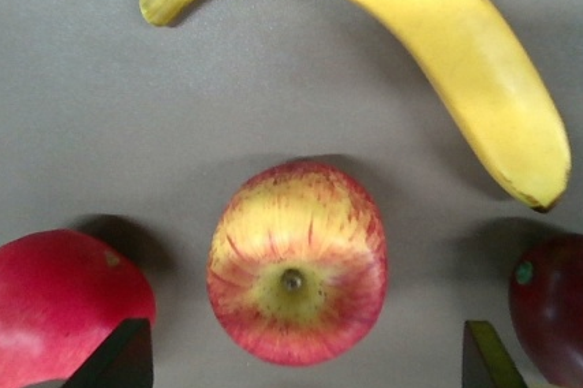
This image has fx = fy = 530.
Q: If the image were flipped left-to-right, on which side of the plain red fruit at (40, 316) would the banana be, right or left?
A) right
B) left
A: B)
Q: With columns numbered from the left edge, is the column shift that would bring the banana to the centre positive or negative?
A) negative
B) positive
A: A)
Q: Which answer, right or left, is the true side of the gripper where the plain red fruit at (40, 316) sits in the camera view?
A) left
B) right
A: A)
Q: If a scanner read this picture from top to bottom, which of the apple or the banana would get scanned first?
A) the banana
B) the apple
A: A)
